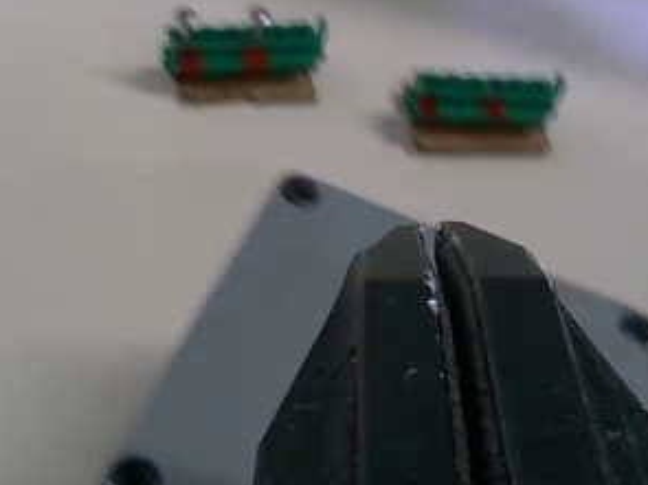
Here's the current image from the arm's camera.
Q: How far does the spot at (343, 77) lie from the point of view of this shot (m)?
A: ~0.264 m.
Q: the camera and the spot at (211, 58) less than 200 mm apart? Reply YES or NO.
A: NO.
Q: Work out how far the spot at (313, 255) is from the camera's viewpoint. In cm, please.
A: ~15.3 cm.
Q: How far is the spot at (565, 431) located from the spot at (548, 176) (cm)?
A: ~19.8 cm.
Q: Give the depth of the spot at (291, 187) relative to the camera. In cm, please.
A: ~16.3 cm.
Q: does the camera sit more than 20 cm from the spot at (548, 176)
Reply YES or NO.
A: YES.
